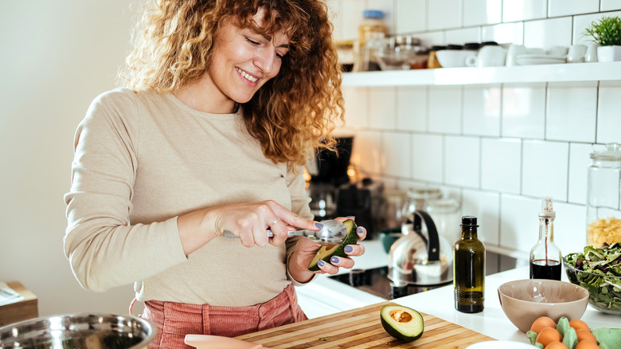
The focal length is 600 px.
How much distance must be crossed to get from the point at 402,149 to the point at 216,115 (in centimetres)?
122

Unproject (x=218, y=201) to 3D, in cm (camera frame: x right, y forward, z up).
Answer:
(-19, 127, -6)

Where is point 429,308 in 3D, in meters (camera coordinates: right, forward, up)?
(0.27, 1.39, -0.31)

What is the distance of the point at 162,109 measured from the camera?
129 cm

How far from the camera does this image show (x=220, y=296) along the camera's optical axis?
127cm

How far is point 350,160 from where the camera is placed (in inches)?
104

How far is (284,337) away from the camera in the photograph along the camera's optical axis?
1.15 metres

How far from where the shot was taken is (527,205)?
194 cm

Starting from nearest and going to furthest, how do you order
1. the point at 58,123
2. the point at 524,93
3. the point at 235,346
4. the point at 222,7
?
the point at 235,346 < the point at 222,7 < the point at 524,93 < the point at 58,123

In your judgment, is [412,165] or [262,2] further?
[412,165]

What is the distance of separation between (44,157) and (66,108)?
202 mm

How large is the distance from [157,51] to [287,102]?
0.35 meters

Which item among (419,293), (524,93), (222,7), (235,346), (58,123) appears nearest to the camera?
(235,346)

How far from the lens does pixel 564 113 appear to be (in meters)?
1.80

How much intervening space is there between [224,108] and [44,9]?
1.22 meters

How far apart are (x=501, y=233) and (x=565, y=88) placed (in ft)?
1.72

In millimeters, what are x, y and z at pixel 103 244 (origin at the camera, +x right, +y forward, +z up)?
(-367, 1067, -123)

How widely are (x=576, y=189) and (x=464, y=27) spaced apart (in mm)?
672

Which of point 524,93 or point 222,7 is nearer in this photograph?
point 222,7

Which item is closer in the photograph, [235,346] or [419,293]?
[235,346]

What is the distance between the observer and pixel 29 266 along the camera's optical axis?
228cm

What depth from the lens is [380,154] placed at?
2543 mm

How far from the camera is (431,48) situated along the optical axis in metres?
2.03
